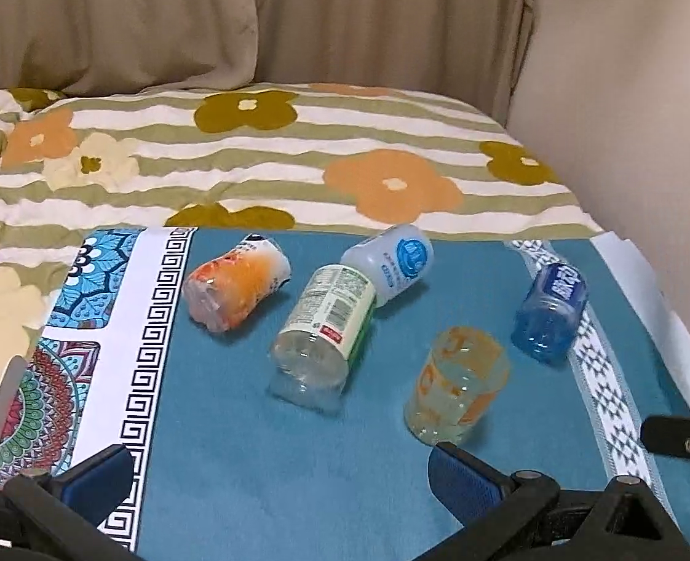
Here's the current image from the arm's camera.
Ranking the spot at column 594, row 107 and the spot at column 77, row 488 by depth, the farther comes out as the spot at column 594, row 107.
Of the two, the spot at column 213, row 374 and the spot at column 112, row 195, the farther is the spot at column 112, row 195.
The scene depth at the spot at column 83, row 487 is 0.095 metres.
The camera is separated from the spot at column 226, row 328 by 0.378 metres.
The range from the camera to the spot at column 184, row 537 is 0.261 metres.
The vector from the spot at column 594, row 107 to the spot at column 77, row 488 has a length of 1.340 metres.
